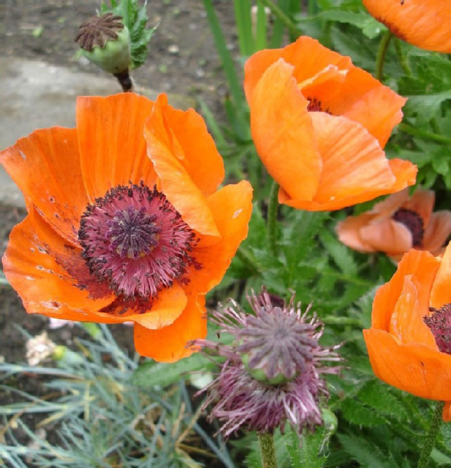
check: width of the orange poppy flower seen at (322, 127) < 7 inches? True or false? -> true
Before I do anything, I need to know how wide the poppy seed pod seen at (106, 43) is. -> The physical width of the poppy seed pod seen at (106, 43) comes out to 1.0 inches.
Depth to the crinkled orange petal seen at (177, 170), please. -> In camera coordinates, the crinkled orange petal seen at (177, 170) has a depth of 16.3 inches.
Tell me the distance from the viewpoint to the poppy seed pod seen at (106, 43). -> From the viewpoint of this photo, the poppy seed pod seen at (106, 43) is 17.8 inches away.
